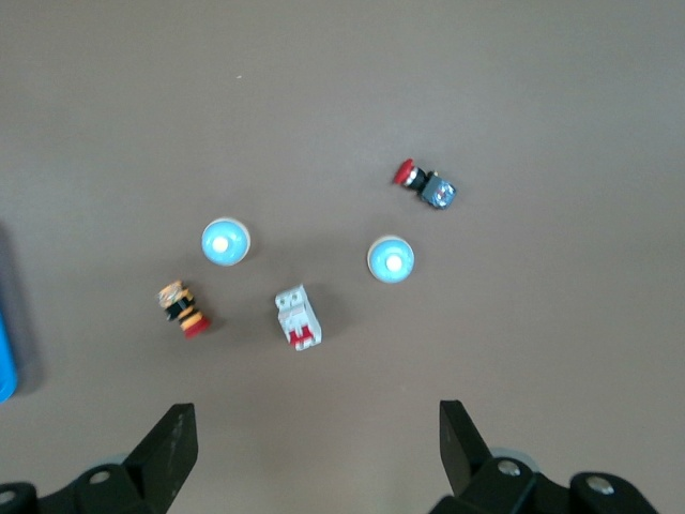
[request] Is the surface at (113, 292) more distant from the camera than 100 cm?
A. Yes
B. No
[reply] B
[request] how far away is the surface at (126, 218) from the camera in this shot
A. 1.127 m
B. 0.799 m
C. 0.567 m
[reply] C
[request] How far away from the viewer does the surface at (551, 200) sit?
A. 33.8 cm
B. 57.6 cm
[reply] B
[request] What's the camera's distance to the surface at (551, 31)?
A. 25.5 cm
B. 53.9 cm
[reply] B
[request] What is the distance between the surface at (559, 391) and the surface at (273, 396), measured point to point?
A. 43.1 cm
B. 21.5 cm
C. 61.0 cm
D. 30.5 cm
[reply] A
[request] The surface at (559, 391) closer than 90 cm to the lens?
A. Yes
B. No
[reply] A
